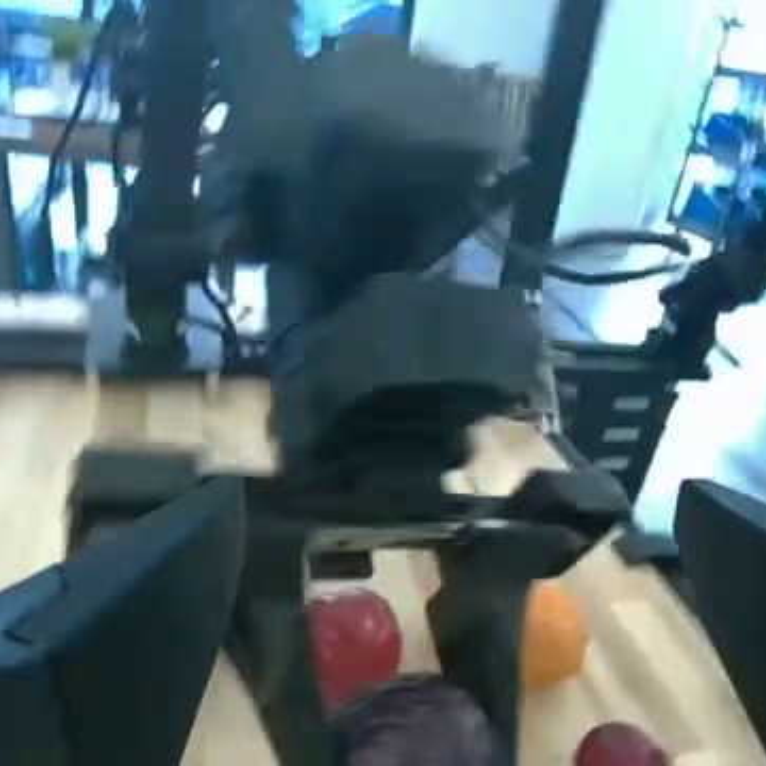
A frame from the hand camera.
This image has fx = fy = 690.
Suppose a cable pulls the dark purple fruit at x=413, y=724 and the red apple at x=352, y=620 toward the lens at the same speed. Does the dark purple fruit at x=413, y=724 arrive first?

yes

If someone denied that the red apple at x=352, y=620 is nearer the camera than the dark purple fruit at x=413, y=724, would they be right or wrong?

right

